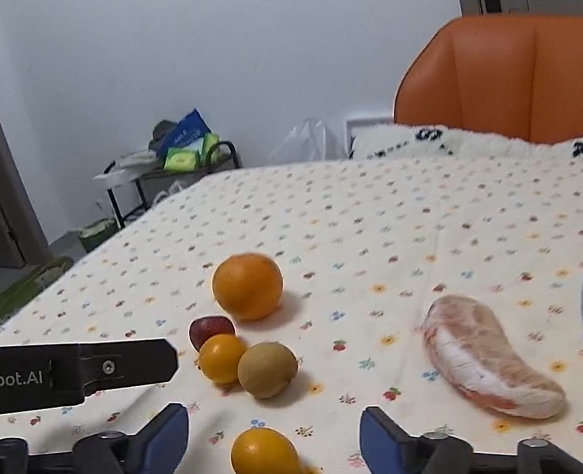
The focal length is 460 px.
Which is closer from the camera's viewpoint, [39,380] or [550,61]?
[39,380]

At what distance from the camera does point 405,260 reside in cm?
30.1

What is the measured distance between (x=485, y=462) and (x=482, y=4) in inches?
65.71

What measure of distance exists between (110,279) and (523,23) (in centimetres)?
79.4

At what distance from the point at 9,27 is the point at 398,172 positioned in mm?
2693

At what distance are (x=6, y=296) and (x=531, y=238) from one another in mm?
2724

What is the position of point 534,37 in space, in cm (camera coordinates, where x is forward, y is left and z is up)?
(68.6, -42.7, 36.7)

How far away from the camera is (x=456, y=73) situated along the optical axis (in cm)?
78.0

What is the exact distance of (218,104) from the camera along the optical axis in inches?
77.17

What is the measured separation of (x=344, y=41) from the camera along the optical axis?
64.62 inches

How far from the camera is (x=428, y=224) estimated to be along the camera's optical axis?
1.123 ft

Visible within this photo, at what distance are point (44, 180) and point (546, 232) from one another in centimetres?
286.7

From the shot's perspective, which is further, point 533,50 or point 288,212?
point 533,50

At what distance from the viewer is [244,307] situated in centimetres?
26.2

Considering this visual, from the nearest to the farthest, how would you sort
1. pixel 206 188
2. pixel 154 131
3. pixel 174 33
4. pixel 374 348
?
pixel 374 348, pixel 206 188, pixel 174 33, pixel 154 131

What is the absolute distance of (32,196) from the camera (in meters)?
2.559

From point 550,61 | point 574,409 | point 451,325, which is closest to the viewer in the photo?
point 574,409

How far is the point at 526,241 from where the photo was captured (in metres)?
0.292

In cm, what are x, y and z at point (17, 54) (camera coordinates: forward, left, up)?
(222.4, 156.8, 113.2)

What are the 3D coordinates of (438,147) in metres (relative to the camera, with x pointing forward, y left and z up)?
(0.724, -0.239, 0.150)

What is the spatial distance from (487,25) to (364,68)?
94.6cm

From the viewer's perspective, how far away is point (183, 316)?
29.7 centimetres
